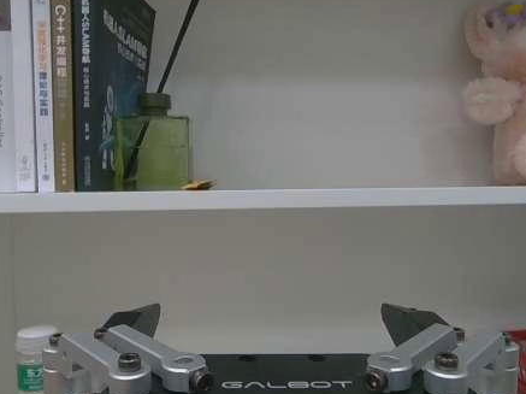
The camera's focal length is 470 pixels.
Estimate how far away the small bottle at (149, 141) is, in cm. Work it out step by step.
Physical span: about 8.3 cm
Edge pixels: (118, 141), (188, 141)
Span in the image = 188 - 118 = 70 px
Distance from the camera = focal length * physical span / span in the image = 470 * 8.3 / 70 = 55.7 cm
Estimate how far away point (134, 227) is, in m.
0.689
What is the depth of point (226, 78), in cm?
69.5
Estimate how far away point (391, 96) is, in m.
0.720
